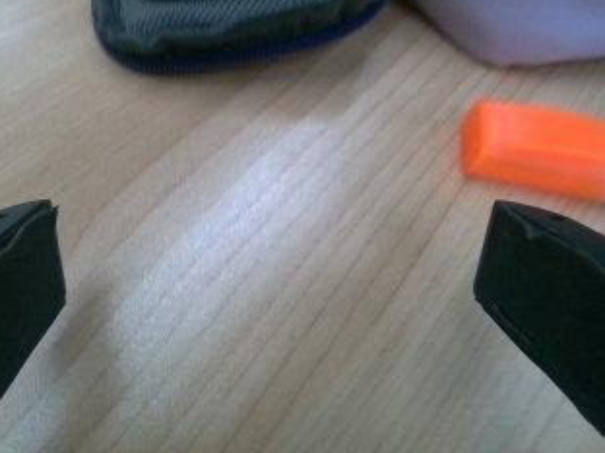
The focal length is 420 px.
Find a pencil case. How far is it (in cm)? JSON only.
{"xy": [169, 30], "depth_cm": 12.8}
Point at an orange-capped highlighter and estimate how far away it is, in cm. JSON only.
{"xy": [545, 148], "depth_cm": 11.7}
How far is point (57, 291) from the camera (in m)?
0.09
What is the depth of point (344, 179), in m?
0.13
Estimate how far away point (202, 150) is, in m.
0.13
